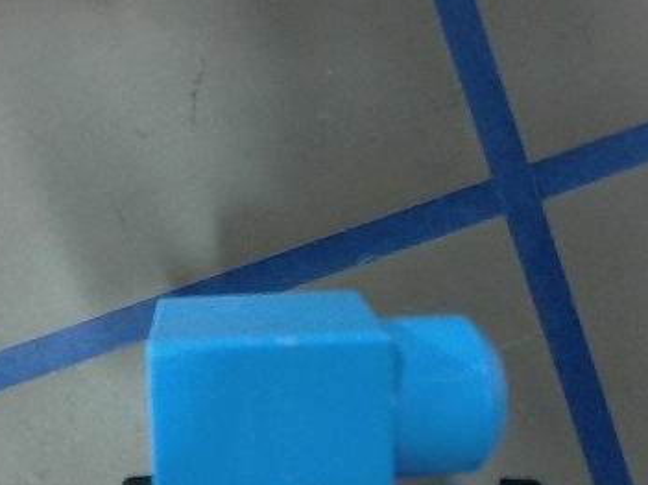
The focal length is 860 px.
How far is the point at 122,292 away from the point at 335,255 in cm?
5.7

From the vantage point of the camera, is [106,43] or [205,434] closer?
[205,434]

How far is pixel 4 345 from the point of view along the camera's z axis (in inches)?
8.80

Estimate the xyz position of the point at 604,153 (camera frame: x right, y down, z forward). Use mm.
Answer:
(72, -23, 223)

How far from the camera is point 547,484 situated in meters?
0.235

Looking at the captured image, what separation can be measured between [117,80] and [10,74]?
0.090 ft

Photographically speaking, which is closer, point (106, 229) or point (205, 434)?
point (205, 434)

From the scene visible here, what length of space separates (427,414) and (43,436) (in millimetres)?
131

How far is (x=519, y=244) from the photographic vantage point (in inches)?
8.87

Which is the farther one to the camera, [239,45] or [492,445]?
[239,45]

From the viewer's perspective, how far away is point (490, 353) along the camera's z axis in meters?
0.145

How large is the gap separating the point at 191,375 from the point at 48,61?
119mm

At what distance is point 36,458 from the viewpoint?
0.228 metres

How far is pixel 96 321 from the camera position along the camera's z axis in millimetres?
224

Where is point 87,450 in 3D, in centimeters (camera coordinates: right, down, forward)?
(-6.3, 5.6, 22.9)

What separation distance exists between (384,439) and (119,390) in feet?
0.372

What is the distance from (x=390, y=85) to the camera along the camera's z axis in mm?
218

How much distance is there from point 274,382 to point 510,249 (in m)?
0.112

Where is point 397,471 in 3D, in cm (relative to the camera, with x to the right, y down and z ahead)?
(1.2, 3.7, 14.1)

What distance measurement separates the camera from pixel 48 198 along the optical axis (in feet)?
0.717

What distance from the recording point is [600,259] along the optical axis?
227 mm
